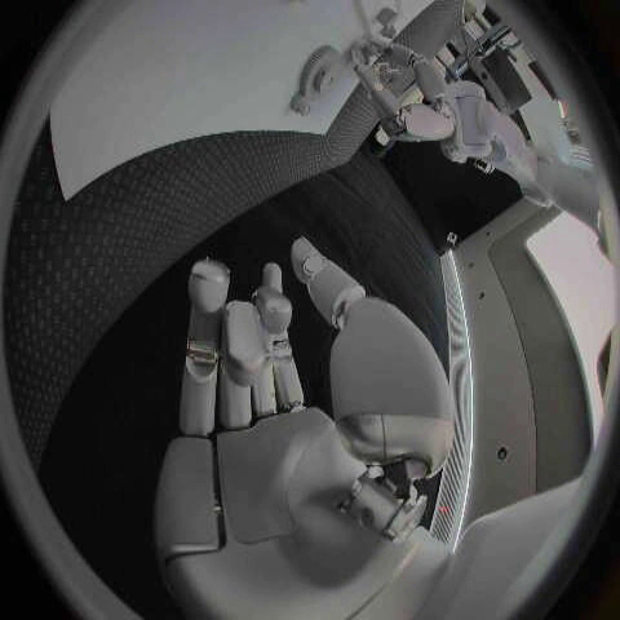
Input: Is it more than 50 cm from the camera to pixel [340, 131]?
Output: No
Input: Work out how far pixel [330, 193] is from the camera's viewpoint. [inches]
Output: 43.2 in
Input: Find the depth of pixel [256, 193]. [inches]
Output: 10.1 in
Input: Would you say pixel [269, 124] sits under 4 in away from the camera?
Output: No
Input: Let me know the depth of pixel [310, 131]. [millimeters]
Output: 228 mm
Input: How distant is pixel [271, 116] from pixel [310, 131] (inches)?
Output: 4.5 in
